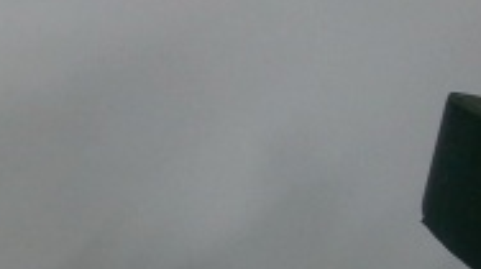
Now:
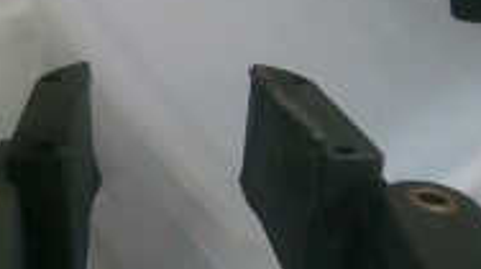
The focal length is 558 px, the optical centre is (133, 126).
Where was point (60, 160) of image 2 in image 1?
on the gripper
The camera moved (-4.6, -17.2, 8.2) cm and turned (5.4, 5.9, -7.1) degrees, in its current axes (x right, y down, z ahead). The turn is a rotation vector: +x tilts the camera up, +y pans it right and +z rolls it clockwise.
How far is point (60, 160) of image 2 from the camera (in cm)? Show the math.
Match in image 1: it moves with the camera, so can't triangulate
Depth by eye ≈ 7.7 cm
